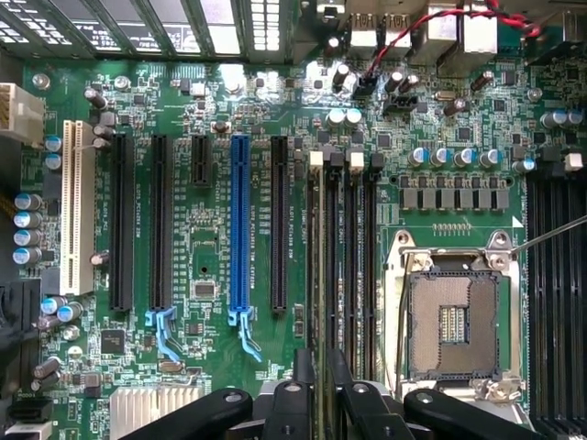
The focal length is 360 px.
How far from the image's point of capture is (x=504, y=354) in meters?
0.200

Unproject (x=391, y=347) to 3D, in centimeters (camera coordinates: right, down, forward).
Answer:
(5.4, 6.8, 19.7)

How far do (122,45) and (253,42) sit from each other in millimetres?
68

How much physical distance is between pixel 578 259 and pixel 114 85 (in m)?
0.276

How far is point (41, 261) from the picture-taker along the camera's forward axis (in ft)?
0.618

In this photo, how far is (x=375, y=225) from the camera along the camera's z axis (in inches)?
7.77

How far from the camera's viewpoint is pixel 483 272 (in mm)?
200

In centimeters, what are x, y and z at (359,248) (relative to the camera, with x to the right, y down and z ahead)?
(3.7, 1.3, 19.7)

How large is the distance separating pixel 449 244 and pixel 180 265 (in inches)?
5.86

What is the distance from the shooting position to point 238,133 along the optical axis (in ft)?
0.648

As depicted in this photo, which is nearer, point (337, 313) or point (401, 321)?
point (401, 321)

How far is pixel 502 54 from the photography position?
0.205 metres

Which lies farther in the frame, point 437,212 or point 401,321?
point 437,212

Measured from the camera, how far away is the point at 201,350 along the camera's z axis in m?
0.192

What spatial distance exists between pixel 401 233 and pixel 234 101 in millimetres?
117

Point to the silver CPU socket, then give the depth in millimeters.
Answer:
(455, 322), 199 millimeters

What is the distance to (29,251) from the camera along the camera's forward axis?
7.14 inches
